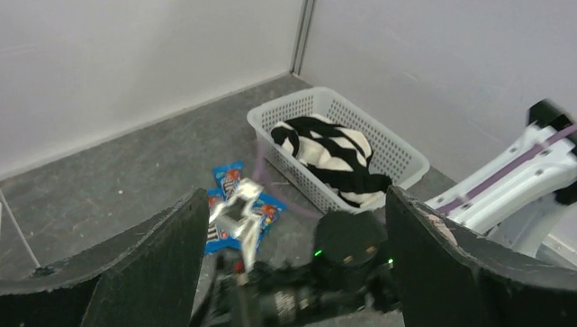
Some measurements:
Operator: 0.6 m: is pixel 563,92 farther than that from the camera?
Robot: yes
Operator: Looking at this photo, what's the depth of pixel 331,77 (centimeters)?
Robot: It's about 116.0 cm away.
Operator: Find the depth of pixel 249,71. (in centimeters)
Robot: It's about 110.4 cm away.
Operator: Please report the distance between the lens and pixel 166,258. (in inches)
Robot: 4.0 in from the camera.
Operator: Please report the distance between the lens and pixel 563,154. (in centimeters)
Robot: The depth is 37.1 cm.
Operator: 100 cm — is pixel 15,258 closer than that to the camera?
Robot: yes
